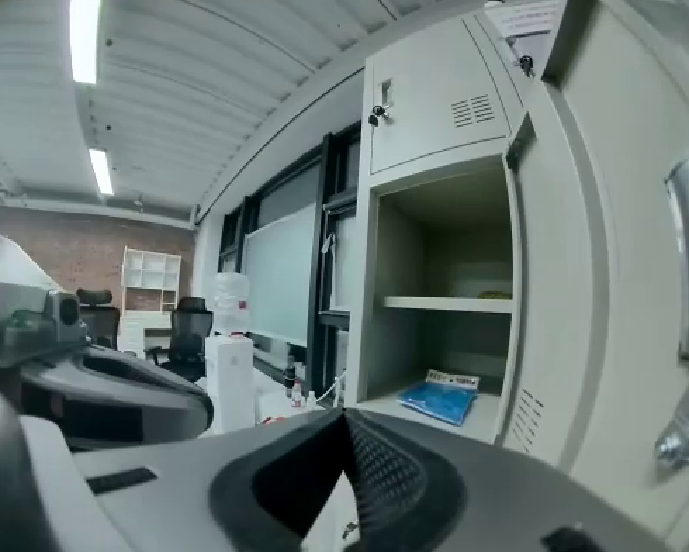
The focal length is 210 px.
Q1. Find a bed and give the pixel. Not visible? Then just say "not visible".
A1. not visible

